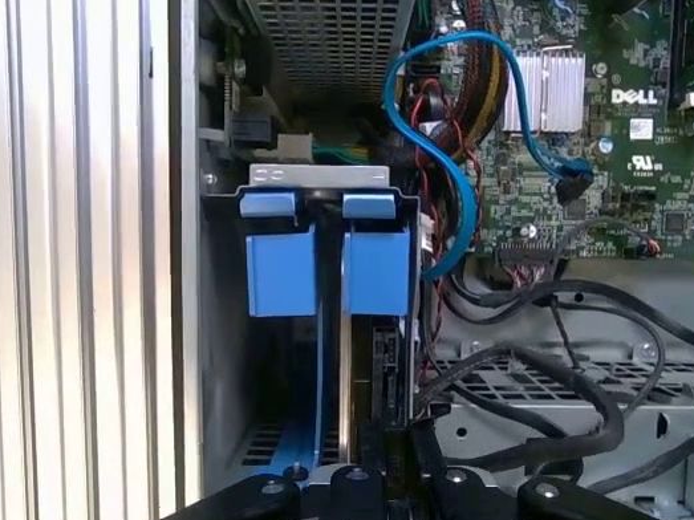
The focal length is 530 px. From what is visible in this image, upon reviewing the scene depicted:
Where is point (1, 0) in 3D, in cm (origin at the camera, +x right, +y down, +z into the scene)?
(-20.3, -15.3, 31.4)

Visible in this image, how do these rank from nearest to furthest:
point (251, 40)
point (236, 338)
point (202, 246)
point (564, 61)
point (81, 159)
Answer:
1. point (202, 246)
2. point (251, 40)
3. point (236, 338)
4. point (564, 61)
5. point (81, 159)

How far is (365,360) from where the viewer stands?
0.571 feet

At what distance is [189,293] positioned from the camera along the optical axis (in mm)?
157

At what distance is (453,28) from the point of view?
269mm

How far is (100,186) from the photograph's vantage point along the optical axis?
317 millimetres

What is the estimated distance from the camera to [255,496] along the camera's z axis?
0.096 m

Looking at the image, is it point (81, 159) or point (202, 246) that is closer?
point (202, 246)

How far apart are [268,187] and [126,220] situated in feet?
0.605

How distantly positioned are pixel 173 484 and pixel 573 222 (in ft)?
0.951

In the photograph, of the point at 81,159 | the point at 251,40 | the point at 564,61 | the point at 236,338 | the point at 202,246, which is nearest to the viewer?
the point at 202,246

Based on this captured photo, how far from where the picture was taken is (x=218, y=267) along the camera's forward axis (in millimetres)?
180

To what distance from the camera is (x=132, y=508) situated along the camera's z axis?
0.319 meters

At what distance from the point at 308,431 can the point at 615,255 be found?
20.4 cm

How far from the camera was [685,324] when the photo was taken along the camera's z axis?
0.319 metres

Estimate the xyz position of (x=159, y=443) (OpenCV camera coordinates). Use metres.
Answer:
(-0.116, 0.114, 0.320)

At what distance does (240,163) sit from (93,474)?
243 millimetres

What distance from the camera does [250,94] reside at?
19.3 centimetres

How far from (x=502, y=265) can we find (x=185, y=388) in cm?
20.3

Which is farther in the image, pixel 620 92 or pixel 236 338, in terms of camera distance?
pixel 620 92

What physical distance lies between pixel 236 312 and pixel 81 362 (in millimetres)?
161

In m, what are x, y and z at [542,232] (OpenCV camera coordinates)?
(0.113, -0.016, 0.305)

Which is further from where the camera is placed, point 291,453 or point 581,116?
point 581,116
